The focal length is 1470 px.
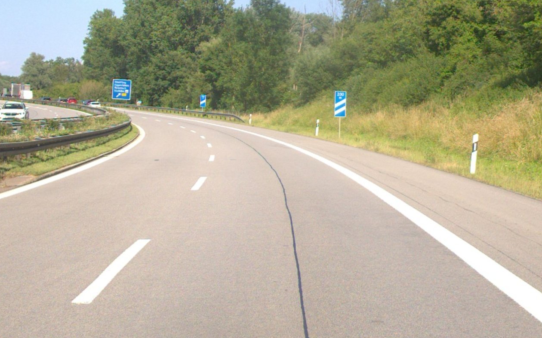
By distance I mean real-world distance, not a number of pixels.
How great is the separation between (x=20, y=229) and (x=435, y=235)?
551 centimetres

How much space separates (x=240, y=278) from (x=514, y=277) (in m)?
2.55

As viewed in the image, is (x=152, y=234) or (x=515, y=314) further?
(x=152, y=234)

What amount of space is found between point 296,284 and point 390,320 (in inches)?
94.3

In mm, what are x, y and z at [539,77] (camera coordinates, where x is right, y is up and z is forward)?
(11779, 4016, 64348)

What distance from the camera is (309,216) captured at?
21.5 meters

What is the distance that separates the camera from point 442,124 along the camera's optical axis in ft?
229

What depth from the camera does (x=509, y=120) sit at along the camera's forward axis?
55.3 metres

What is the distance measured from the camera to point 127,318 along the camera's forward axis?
11.1m

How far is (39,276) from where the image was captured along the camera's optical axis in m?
14.1

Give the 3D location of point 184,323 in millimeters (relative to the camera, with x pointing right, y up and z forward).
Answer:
(-635, -1125, 10853)

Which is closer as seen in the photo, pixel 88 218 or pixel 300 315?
pixel 300 315

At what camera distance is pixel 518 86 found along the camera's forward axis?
64.4 meters

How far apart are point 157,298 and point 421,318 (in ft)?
8.08

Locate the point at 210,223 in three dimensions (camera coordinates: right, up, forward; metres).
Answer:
(-0.83, -0.75, 20.40)

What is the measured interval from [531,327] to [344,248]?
20.1 feet

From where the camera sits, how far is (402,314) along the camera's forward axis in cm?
1122

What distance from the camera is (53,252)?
16395mm

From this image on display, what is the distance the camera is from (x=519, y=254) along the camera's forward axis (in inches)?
629

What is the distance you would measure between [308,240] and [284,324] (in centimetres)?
701

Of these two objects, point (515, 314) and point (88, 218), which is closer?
point (515, 314)

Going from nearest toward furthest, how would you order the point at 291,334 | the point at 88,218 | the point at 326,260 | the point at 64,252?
the point at 291,334 < the point at 326,260 < the point at 64,252 < the point at 88,218

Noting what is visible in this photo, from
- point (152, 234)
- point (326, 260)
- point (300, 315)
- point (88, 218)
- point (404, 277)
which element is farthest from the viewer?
point (88, 218)
